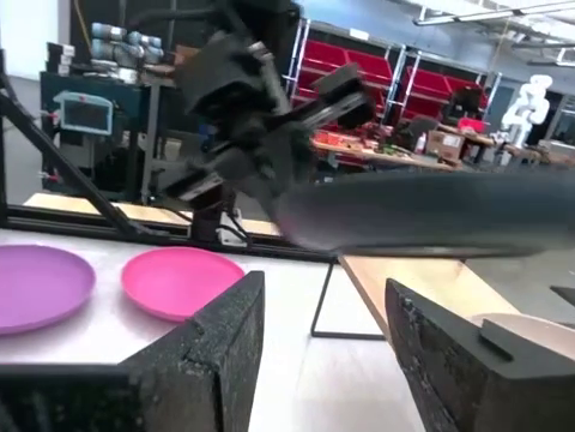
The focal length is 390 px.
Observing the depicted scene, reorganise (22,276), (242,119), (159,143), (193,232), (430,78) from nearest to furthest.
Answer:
(242,119) < (22,276) < (193,232) < (159,143) < (430,78)

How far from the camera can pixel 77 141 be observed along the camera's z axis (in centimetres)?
253.5

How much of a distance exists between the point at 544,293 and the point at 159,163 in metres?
2.92

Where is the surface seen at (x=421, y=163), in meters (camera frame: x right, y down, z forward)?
(1.098, -0.428, 3.210)

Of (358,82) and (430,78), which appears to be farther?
(430,78)

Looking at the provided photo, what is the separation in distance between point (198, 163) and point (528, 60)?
18.929ft

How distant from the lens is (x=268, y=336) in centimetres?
53.3

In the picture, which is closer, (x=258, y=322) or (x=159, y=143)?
(x=258, y=322)

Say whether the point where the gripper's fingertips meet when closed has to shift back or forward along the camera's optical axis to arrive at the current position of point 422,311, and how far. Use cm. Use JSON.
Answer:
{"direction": "back", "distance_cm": 2.8}

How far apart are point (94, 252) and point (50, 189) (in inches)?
84.90

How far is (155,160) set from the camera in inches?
108.11

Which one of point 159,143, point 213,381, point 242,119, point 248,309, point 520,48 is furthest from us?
point 520,48

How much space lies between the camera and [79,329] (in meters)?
0.47

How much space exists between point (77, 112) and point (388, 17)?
366.8 centimetres

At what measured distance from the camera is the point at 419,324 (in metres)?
0.08

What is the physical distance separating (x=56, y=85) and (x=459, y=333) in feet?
9.25

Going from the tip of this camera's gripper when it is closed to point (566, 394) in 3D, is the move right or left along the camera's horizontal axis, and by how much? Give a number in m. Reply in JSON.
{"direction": "right", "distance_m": 0.024}

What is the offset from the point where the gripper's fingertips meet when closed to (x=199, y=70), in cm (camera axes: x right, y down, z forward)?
(-6.8, -11.6, 14.8)

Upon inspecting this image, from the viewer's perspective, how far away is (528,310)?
252.1 centimetres

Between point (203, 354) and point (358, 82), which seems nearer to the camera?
point (203, 354)

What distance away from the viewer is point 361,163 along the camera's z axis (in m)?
3.35

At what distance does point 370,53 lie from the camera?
13.055ft

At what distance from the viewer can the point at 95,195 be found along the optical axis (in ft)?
2.11

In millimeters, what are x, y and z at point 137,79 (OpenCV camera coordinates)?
(-970, -875, 2473)

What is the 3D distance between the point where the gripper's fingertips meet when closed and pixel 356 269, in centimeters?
36.3

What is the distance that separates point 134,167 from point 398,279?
2640 mm

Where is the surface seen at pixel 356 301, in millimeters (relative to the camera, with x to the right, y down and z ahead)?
(116, 145, 657)
